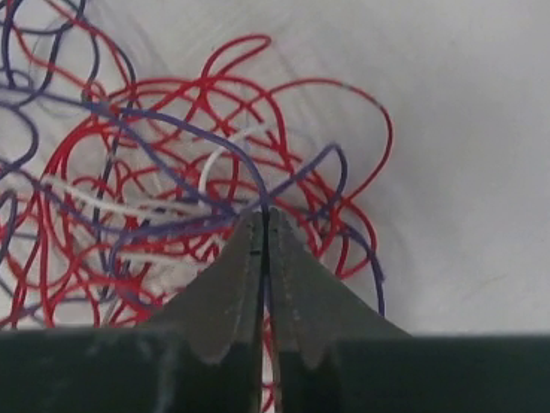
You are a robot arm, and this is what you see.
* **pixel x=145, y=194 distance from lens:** 0.207 meters
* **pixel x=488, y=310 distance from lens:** 0.193 meters
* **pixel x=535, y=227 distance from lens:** 0.190 meters
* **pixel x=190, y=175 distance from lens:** 0.203 meters
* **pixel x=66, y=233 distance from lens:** 0.206 meters
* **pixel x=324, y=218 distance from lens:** 0.196 meters
